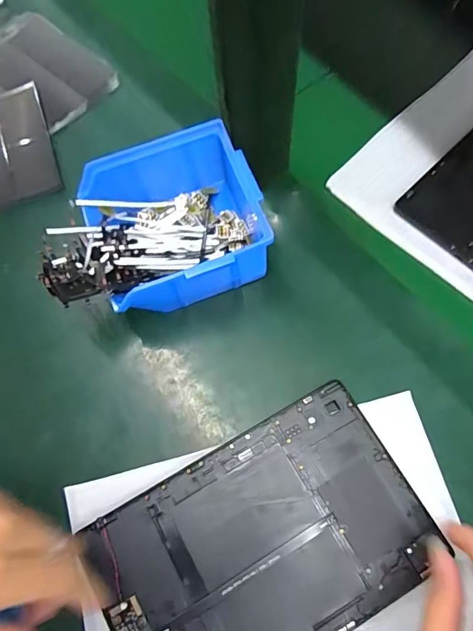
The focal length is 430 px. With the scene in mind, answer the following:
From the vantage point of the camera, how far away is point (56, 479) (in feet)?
1.06

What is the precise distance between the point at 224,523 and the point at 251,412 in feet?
0.29

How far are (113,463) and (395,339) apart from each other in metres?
0.25

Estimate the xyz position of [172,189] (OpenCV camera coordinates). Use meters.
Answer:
(-0.057, -0.108, 0.405)

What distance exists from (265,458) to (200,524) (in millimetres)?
70

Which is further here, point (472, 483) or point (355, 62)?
point (355, 62)

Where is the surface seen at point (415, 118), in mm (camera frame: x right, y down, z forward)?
(181, -193, 450)

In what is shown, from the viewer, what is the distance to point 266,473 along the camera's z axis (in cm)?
31.6

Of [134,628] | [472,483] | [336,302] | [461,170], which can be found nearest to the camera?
[134,628]

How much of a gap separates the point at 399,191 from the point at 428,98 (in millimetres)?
120

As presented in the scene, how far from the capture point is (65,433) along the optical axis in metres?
0.34

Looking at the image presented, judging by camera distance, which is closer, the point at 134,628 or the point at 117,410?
the point at 134,628

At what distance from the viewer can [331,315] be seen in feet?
1.21

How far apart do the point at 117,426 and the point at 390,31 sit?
577 millimetres

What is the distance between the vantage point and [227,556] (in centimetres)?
29.4

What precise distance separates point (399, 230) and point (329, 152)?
139mm

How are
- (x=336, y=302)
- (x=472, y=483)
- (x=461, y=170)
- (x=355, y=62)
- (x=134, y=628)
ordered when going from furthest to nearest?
(x=355, y=62) > (x=461, y=170) > (x=336, y=302) > (x=472, y=483) > (x=134, y=628)

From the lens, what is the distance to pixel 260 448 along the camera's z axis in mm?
323

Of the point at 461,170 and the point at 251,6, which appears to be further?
the point at 461,170

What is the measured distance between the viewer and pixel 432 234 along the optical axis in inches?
15.85

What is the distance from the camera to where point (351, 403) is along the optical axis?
333mm

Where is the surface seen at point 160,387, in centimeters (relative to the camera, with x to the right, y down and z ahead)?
(-6.4, 6.5, 35.6)

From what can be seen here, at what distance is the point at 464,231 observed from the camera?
1.313 ft
